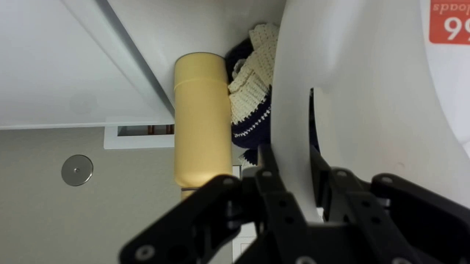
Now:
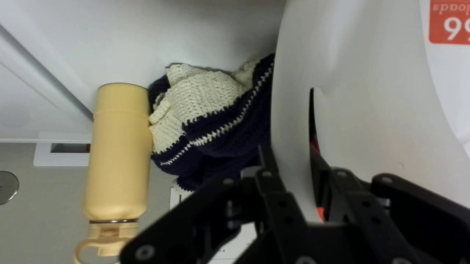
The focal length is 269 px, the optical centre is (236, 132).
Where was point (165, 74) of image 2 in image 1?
[247, 38]
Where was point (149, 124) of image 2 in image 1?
[229, 92]
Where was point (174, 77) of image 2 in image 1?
[260, 37]
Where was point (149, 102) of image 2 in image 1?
[227, 71]
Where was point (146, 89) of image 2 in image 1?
[223, 58]
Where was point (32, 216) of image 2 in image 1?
[106, 195]
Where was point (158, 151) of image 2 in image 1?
[236, 122]
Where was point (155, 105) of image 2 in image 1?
[234, 73]
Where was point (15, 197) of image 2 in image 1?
[90, 179]
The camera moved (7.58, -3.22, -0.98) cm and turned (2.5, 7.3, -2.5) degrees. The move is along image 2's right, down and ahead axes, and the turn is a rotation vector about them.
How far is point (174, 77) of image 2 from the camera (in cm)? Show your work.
Same point in image 1: (260, 37)
Lens distortion: small
Without the rotation = (260, 37) rotated by (-2.5, -7.3, 2.5) degrees = (229, 51)
Disparity in x = 229 - 174 = 55 px
Pixels from centre = 229 - 236 = -7 px
Depth = (focal length × move right - pixels from centre × move ahead) / disparity = (269 × 7.58 - (-7) × (-0.98)) / 55 = (2039.02 - 6.86) / 55 = 2032.16 / 55 = 36.9 cm
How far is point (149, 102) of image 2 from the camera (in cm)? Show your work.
Same point in image 1: (227, 71)
Lens distortion: small
Without the rotation = (227, 71) rotated by (-2.5, -7.3, 2.5) degrees = (195, 82)
Disparity in x = 195 - 149 = 46 px
Pixels from centre = 195 - 236 = -41 px
Depth = (focal length × move right - pixels from centre × move ahead) / disparity = (269 × 7.58 - (-41) × (-0.98)) / 46 = (2039.02 - 40.18) / 46 = 1998.84 / 46 = 43.5 cm
